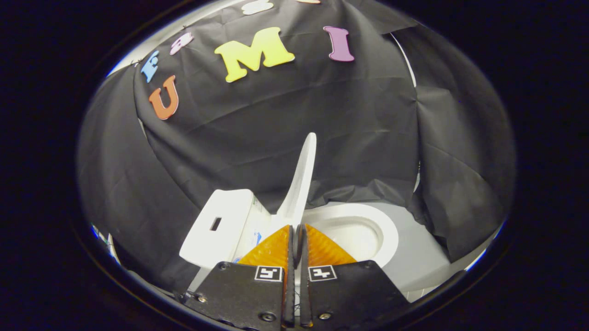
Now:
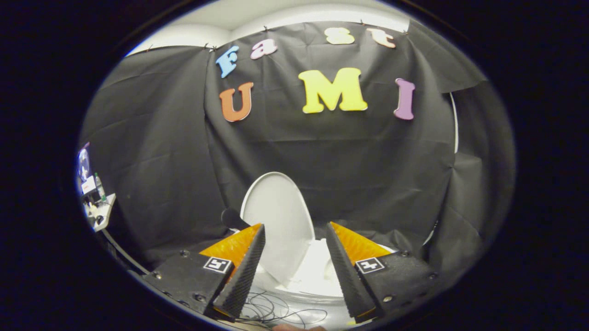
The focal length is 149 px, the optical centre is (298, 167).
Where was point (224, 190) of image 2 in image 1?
[187, 189]
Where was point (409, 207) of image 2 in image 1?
[381, 152]
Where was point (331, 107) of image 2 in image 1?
[255, 68]
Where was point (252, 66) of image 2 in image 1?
[172, 61]
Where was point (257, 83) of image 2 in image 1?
[179, 73]
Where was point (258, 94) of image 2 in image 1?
[182, 83]
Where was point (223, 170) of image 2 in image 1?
[179, 169]
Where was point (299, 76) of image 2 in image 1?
[215, 51]
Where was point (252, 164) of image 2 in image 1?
[198, 153]
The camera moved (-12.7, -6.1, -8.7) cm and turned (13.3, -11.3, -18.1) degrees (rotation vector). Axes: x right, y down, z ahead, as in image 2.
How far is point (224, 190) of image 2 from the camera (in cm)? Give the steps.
Match in image 1: (187, 189)
Lens distortion: too large to triangulate
Depth by eye ≈ 127.4 cm
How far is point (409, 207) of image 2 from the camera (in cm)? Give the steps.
Match in image 1: (381, 152)
Lens distortion: too large to triangulate
Depth by eye ≈ 82.8 cm
